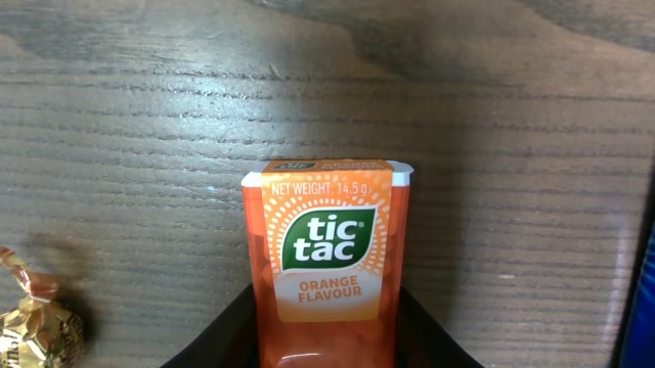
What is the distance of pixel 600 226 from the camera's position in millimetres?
91

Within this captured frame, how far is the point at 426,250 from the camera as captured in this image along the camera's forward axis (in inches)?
3.65

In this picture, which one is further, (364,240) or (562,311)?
(562,311)

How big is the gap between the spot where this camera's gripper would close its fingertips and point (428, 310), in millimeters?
32

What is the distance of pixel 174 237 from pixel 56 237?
0.105ft

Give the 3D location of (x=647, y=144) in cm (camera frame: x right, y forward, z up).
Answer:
(8.6, 8.6, 1.1)

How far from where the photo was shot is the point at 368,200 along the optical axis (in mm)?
73

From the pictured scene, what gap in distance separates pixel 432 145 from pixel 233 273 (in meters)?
0.06

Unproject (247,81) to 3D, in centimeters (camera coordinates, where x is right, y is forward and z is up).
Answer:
(-1.8, 8.1, 2.6)

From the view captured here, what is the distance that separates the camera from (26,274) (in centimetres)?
8.7

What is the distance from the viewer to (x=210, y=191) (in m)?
0.09

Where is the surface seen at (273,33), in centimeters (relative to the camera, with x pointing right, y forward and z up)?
(-1.1, 7.8, 3.6)

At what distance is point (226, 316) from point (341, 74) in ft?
0.21

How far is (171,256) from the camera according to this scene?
3.60 inches

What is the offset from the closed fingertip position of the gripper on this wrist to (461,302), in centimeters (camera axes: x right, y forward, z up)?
(4.1, 0.0, 0.1)

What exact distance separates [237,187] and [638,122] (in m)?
0.10

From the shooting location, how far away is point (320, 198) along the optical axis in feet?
0.24

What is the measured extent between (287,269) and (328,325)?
1.7 centimetres

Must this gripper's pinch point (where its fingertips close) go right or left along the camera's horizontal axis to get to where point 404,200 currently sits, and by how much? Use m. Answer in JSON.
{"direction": "right", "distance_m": 0.019}

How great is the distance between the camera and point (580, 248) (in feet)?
0.31

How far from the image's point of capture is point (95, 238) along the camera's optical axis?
90 millimetres

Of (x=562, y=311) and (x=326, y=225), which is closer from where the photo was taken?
(x=326, y=225)

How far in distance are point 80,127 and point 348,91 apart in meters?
0.07
